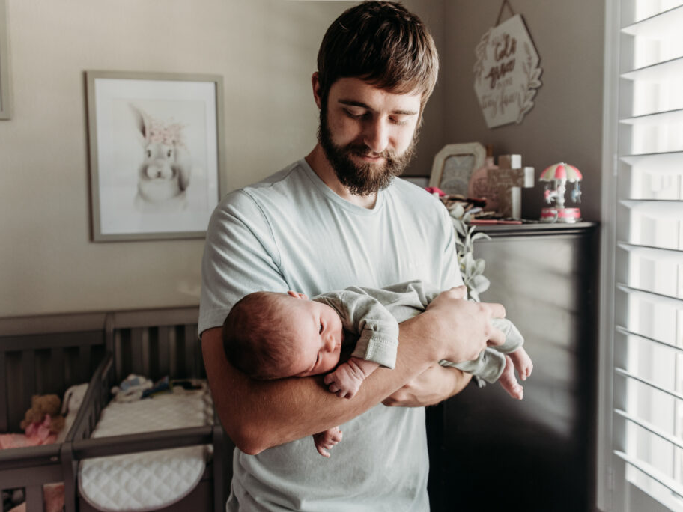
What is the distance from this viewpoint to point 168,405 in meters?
2.40

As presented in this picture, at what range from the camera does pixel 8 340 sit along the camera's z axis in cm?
249

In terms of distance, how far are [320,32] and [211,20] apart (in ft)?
1.76

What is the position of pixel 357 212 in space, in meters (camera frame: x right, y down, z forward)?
(0.03, -0.09, 1.10)

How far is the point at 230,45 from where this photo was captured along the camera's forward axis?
268 centimetres

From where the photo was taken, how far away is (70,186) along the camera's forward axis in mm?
2545

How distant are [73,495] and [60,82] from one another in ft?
5.84

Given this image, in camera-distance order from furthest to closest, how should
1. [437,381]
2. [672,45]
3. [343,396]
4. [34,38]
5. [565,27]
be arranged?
[34,38] > [565,27] > [672,45] > [437,381] > [343,396]

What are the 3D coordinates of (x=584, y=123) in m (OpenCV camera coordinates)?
(0.79, -0.43, 1.80)

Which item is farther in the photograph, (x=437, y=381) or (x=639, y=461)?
(x=639, y=461)

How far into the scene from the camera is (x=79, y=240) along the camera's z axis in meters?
2.58

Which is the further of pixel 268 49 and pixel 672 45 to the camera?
pixel 268 49

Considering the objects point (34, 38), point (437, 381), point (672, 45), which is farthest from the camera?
point (34, 38)

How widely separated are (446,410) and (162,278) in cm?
166

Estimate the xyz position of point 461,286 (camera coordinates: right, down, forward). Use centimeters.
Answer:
(25, 6, 116)

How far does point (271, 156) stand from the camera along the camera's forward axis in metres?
2.78

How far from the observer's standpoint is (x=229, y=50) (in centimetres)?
268

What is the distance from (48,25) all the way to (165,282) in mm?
1277

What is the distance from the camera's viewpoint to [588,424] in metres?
1.81

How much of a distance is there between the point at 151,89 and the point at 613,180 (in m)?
2.03

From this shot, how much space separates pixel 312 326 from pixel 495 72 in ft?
6.00

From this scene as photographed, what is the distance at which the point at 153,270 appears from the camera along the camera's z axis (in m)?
2.68

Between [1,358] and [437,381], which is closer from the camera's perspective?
[437,381]
